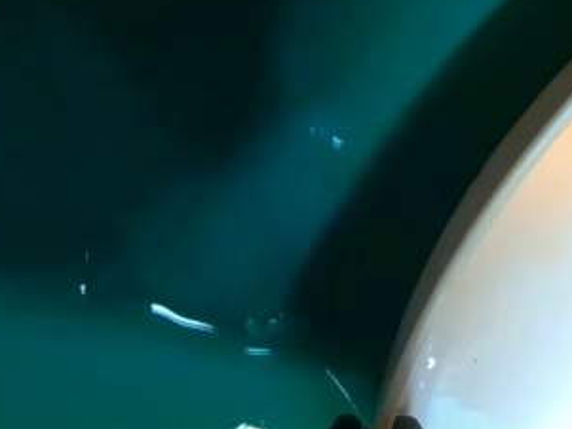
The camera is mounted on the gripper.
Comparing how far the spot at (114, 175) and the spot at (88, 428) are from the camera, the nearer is the spot at (114, 175).
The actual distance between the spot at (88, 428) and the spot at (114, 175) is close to 5 centimetres.
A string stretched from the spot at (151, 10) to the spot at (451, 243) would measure 5 centimetres.
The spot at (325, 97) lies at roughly 8 centimetres from the camera.
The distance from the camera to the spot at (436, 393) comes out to 10 centimetres.
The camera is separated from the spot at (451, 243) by 9 centimetres.
